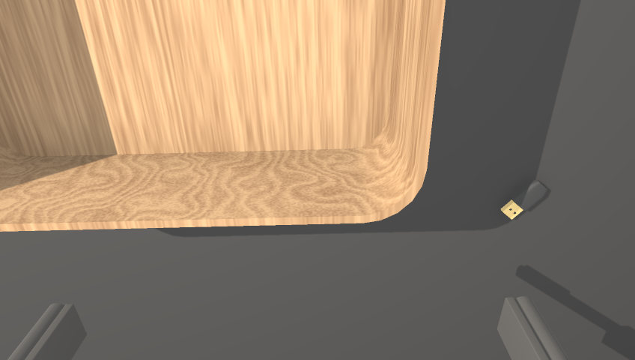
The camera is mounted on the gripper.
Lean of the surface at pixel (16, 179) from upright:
0°
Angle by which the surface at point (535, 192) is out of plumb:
87°
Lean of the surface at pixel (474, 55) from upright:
90°
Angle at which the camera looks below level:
63°
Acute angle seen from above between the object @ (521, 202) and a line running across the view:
51°
